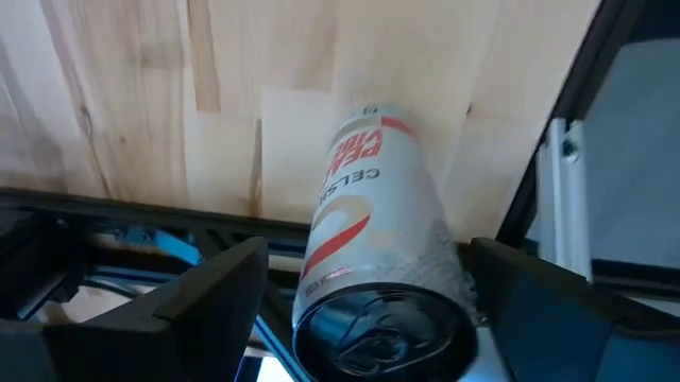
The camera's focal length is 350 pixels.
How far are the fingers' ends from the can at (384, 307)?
0.020 m
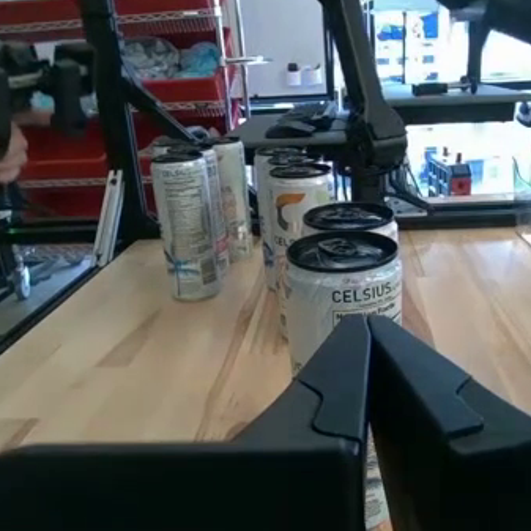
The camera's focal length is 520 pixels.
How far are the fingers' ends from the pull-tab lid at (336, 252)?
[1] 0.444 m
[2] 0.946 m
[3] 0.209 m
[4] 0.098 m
[4]
